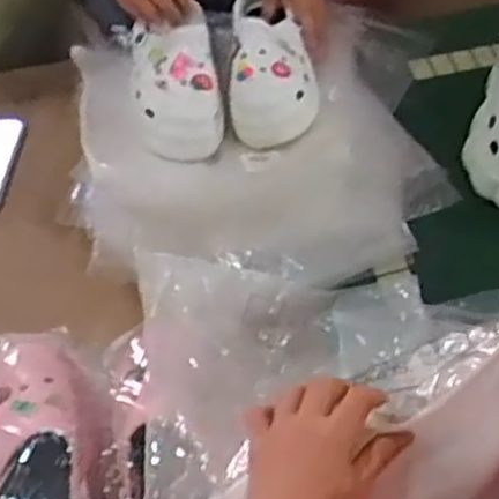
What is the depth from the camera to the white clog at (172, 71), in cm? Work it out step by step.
Opposite edges: (163, 23), (191, 162)
Physical size across the view ≈ 17.6 cm
Size in the image = sqrt((191 - 163)^2 + (162 - 23)^2) = 142 px
Focal length ≈ 810 px
Distance = focal length * physical size / size in the image = 810 * 17.6 / 142 = 100.4 cm
